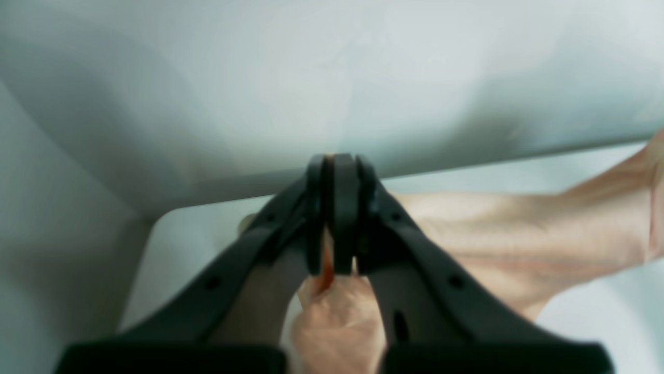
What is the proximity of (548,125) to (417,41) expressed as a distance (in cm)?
35.2

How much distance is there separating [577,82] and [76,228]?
107.0 cm

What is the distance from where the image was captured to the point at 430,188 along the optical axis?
0.583 metres

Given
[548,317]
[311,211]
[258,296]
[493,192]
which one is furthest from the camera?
[493,192]

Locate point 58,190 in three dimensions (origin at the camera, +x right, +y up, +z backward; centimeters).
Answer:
(-58.5, -0.1, -58.2)

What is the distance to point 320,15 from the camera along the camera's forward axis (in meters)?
0.438

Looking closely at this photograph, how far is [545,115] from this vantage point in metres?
0.575

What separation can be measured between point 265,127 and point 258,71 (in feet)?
0.373

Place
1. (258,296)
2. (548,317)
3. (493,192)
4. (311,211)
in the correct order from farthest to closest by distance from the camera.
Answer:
(493,192) > (548,317) > (311,211) > (258,296)

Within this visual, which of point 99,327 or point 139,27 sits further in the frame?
point 99,327

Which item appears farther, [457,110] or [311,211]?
[457,110]

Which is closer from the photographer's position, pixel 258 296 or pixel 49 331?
pixel 258 296

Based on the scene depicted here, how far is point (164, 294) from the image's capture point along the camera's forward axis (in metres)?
0.506

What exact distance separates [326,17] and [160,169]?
0.497 m

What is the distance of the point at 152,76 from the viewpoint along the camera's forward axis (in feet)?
1.628

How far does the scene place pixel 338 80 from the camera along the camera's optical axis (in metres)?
0.512

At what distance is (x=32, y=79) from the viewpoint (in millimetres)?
490

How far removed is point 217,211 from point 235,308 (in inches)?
23.92

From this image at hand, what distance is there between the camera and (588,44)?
19.04 inches

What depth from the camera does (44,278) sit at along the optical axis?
1.760 feet

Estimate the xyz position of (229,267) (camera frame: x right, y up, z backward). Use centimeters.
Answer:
(-2.5, -1.8, -6.6)

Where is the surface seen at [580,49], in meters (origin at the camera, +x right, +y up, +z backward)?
(0.429, 0.248, -0.490)

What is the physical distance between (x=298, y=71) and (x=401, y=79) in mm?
187
